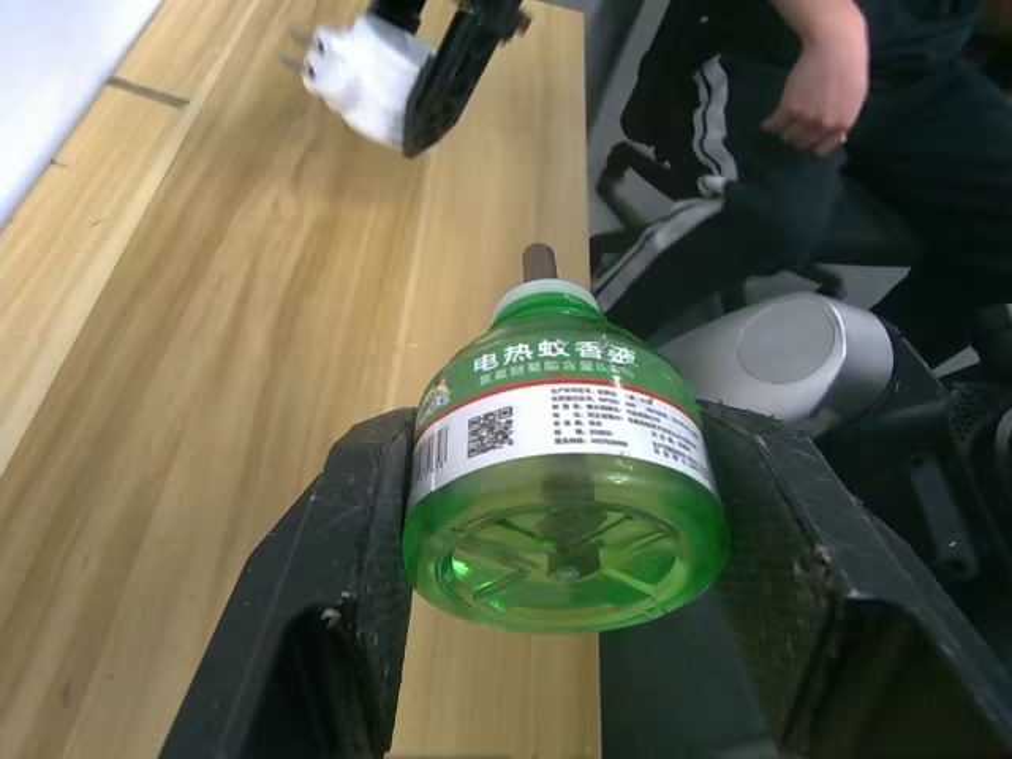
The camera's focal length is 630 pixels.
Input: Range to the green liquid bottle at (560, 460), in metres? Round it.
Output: 0.07 m from the camera.
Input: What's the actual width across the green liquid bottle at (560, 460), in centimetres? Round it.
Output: Around 5 cm across.
